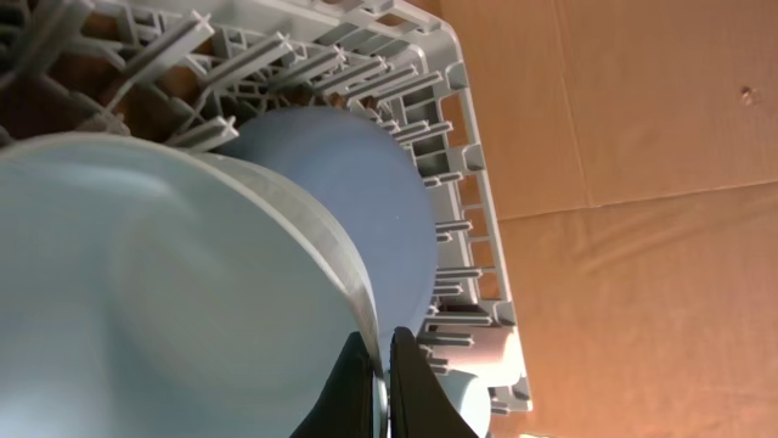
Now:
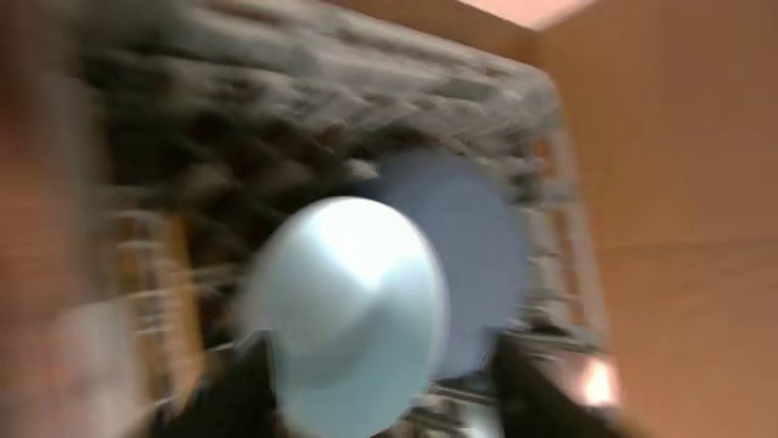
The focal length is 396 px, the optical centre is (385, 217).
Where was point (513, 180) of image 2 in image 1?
[418, 147]
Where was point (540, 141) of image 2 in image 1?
[447, 104]
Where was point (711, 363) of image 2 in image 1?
[602, 319]
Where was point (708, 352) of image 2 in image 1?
[600, 310]
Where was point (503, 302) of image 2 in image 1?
[416, 289]
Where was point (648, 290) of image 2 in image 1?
[549, 256]
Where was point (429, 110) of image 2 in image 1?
[320, 61]
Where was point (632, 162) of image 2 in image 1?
[533, 129]
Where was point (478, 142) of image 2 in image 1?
[379, 103]
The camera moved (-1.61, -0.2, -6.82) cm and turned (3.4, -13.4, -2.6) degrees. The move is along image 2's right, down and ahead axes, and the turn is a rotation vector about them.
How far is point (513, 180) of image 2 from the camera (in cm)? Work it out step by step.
Match in image 1: (418, 147)
Lens distortion: small
Corrected for the turn = (418, 147) rotated by (-3.4, 13.4, 2.6) degrees = (517, 172)
Parallax in y = 172 - 180 = -8 px, too small to triangulate
Depth ~ 52.5 cm
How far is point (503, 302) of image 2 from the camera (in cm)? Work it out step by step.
Match in image 1: (416, 289)
Lens distortion: small
Corrected for the turn = (416, 289) rotated by (-3.4, 13.4, 2.6) degrees = (510, 321)
Parallax in y = 321 - 302 = 19 px
Pixels from centre = 321 - 217 = 104 px
Depth = (focal length * move down - pixels from centre * move ahead) / parallax = (396 * (-0.2) - 104 * (-6.82)) / 19 = (-79.2 - (-709.28)) / 19 = 630.08 / 19 = 33.2 cm
